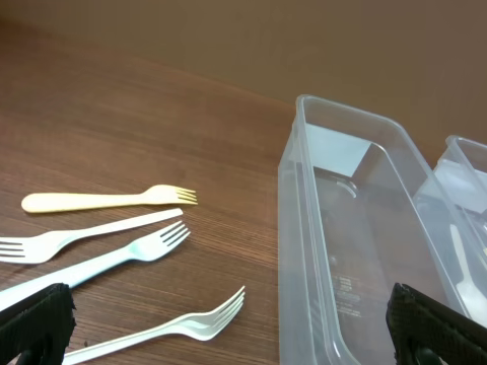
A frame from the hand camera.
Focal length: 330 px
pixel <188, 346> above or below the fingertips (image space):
below
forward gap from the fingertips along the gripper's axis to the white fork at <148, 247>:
6.4 inches
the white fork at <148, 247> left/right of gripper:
left
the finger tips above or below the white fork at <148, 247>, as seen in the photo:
below
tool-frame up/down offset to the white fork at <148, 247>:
down: 4.1 inches
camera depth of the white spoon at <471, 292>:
10.2 inches
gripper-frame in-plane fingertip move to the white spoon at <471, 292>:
right: 7.6 inches and down: 4.7 inches
